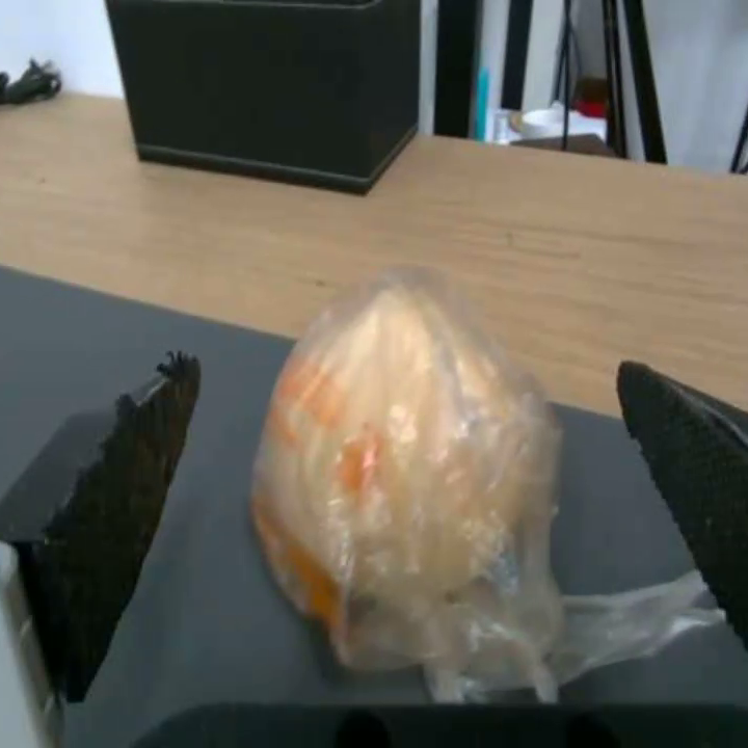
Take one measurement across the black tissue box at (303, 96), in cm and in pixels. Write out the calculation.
Real span ≈ 22.0 cm
Endpoints: (126, 96), (418, 96)
Span in pixels = 418 - 126 = 292 px
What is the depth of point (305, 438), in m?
0.129
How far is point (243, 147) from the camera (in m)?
0.357
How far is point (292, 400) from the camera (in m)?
0.137
